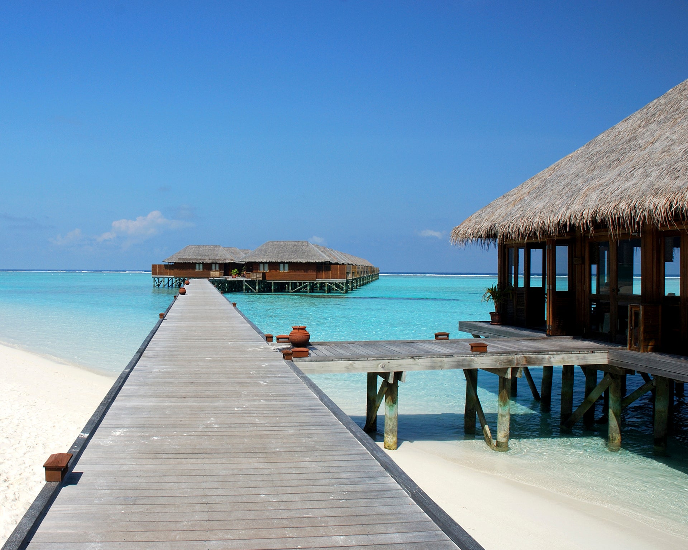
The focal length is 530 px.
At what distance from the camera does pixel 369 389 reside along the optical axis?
8.72 m

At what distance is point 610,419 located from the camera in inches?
322

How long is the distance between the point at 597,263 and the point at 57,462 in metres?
8.76

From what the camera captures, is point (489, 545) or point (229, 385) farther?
point (229, 385)

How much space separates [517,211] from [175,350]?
641 cm

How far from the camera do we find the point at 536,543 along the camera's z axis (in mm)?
5055

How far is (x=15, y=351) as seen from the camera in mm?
15633

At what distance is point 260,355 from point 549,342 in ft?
16.2

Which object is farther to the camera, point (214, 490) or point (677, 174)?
point (677, 174)

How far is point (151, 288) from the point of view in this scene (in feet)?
204

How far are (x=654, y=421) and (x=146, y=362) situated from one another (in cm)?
739

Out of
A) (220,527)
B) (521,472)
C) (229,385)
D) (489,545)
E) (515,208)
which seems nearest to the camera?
(220,527)

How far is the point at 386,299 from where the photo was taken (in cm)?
4531

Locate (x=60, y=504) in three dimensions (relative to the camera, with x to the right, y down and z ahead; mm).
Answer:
(-1571, 1273, 2941)

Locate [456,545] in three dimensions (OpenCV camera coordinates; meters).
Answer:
(0.56, 1.34, 2.63)

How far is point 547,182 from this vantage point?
10.3 metres

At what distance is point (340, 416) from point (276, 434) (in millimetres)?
691

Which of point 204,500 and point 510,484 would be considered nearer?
point 204,500

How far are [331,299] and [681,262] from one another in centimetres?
3464

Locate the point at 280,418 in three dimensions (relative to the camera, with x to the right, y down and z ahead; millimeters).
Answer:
(-558, 1265, 4676)

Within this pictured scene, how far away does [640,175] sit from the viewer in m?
7.82

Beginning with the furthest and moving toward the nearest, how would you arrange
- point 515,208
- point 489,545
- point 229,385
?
point 515,208 > point 229,385 > point 489,545

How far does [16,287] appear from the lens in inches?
2601
